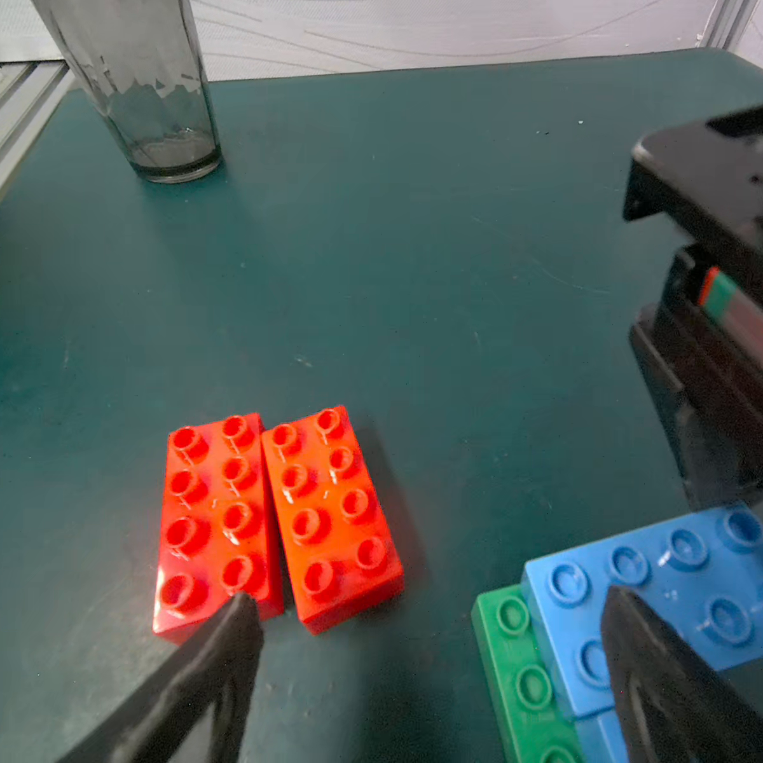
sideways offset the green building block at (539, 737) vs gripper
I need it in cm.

3.1 centimetres right.

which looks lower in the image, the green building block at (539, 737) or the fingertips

The green building block at (539, 737) is lower in the image.

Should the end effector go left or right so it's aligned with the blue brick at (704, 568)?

Right, that's it.

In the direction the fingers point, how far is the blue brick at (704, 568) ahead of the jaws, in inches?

Roughly 0.9 inches ahead of the tips.

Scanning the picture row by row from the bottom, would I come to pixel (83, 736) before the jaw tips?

Yes.

